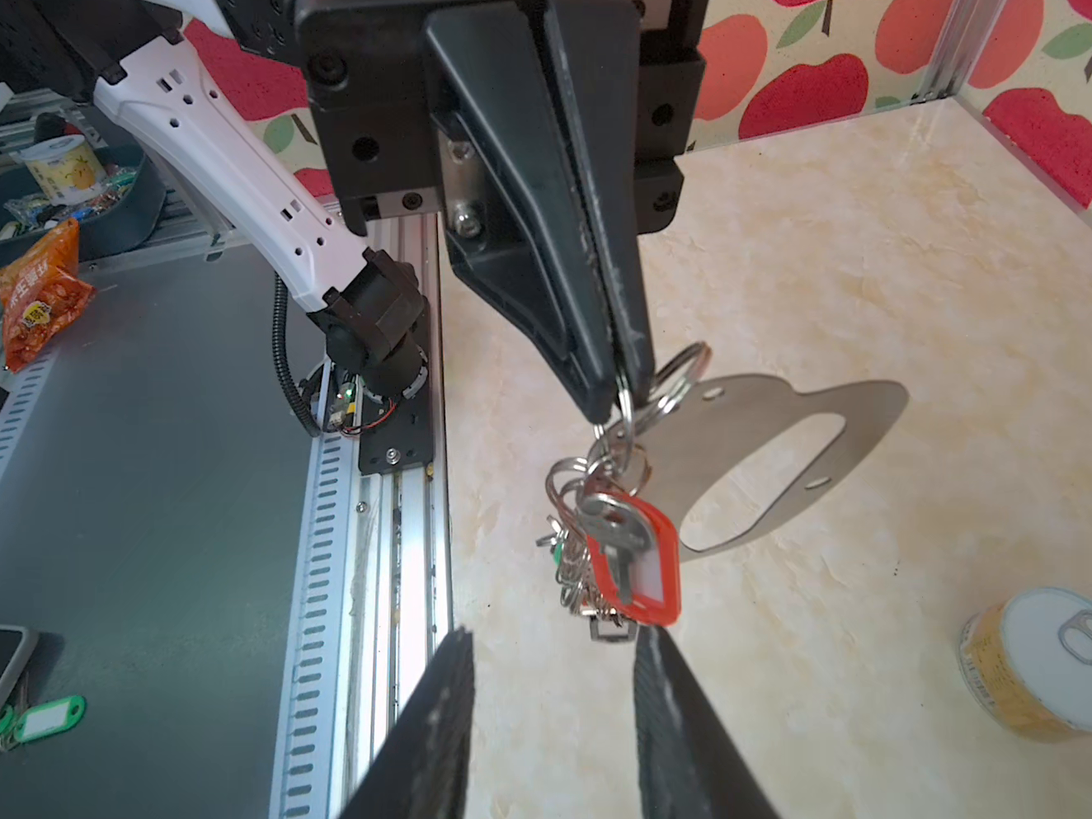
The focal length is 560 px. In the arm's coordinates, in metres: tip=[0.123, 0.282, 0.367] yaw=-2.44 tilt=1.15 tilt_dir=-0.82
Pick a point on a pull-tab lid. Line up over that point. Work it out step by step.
Pull-tab lid: at (1080, 661)
Going straight down, the gripper lands at: (605, 774)
Error right in the picture ≈ 0.286 m
Error up in the picture ≈ 0.042 m
Picture right, in the arm's axes = (cos(yaw), sin(yaw)) = (cos(-2.44), sin(-2.44)) = (-0.764, -0.645)
Picture up, in the arm's axes = (-sin(yaw), cos(yaw)) = (0.645, -0.764)
Move = error right × picture right + error up × picture up = 0.286 × (-0.764, -0.645) + 0.042 × (0.645, -0.764) = (-0.191, -0.217) m
New position = tip + move = (0.123, 0.282) + (-0.191, -0.217) = (-0.068, 0.065) m
Distance to move = √((-0.191)² + (-0.217)²) = 0.289 m
Already lined up (within 0.02 m)? 0.289 ≥ 0.02, so no
